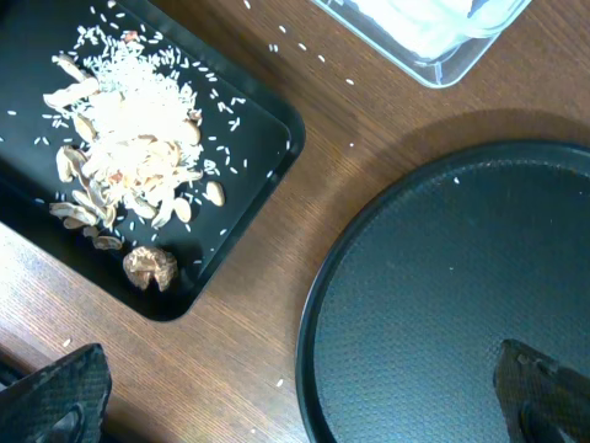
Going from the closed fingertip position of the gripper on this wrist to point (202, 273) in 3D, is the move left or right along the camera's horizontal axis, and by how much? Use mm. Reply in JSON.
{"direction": "left", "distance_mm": 78}

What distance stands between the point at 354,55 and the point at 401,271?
0.18 metres

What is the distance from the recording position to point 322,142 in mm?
322

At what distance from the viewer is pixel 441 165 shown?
31.0 centimetres

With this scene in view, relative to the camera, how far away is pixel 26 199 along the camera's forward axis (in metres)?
0.32

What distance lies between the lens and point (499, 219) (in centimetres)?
32.6

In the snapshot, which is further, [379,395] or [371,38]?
[379,395]

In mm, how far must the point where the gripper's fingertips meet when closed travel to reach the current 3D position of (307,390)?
265

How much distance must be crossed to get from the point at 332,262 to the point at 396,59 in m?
0.17

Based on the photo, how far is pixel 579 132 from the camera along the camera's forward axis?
1.057 feet

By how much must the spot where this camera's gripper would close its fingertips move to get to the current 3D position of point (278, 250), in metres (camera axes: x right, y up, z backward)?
(-0.015, 0.010, -0.237)

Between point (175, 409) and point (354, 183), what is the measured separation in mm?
247

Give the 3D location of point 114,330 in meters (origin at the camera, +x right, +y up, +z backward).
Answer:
(-0.151, -0.091, -0.338)

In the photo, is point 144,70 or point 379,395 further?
point 379,395

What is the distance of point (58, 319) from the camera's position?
1.103ft

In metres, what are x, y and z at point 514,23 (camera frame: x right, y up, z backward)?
(0.176, 0.158, -0.312)

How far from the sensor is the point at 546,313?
0.34 m

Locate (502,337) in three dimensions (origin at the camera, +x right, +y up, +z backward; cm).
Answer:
(18.0, -10.1, -33.8)

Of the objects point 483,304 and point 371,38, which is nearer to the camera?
point 371,38

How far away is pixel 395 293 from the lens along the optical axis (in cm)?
33.3

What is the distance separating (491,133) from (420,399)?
0.769 ft

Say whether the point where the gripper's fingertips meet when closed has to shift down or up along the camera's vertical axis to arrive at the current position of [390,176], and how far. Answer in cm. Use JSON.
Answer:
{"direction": "up", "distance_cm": 7.1}

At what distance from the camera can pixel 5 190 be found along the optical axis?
1.046 feet

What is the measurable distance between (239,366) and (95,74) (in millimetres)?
262

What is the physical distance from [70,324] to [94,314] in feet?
0.07
